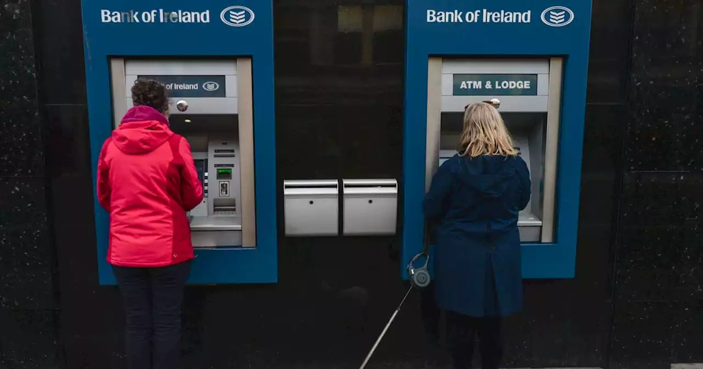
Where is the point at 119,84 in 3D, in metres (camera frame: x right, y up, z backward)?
(-1.29, 0.55, -3.01)

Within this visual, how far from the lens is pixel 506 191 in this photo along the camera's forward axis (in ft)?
8.77

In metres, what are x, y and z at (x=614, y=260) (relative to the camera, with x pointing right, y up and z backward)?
(1.64, -0.47, -3.39)

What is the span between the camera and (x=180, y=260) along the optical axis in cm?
268

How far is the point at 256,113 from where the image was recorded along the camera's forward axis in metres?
3.04

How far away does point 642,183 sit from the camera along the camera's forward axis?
10.8 feet

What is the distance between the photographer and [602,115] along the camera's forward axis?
10.7 ft

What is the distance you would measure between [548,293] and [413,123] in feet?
4.56

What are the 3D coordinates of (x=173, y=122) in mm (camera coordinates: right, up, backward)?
(-1009, 350, -3078)

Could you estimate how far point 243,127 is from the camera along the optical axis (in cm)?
306

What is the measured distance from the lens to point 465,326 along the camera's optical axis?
9.56ft

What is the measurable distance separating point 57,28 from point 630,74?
3.29 metres

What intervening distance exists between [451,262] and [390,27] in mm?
1362

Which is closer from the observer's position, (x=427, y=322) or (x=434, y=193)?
(x=434, y=193)

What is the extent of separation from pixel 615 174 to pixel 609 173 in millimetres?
43

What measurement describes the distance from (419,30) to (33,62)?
213 cm

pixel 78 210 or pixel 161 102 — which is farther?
pixel 78 210

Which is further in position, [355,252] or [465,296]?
[355,252]

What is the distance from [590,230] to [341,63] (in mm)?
1839

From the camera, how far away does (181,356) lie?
334cm

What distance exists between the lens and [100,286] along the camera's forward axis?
3.25 meters
